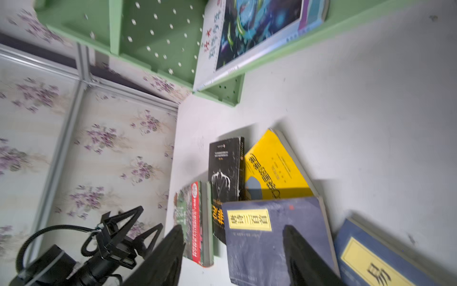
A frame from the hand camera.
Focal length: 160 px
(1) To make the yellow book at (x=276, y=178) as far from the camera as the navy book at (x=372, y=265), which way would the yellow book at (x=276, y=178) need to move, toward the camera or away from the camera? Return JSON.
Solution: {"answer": "toward the camera"}
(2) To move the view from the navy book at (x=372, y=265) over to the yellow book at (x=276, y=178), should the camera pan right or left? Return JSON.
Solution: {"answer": "left"}
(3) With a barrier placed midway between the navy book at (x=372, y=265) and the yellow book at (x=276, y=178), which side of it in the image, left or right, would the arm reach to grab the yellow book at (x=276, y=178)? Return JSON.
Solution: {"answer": "left"}
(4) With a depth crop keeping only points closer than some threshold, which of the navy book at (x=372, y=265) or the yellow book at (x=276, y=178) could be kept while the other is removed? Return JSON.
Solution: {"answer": "the navy book"}
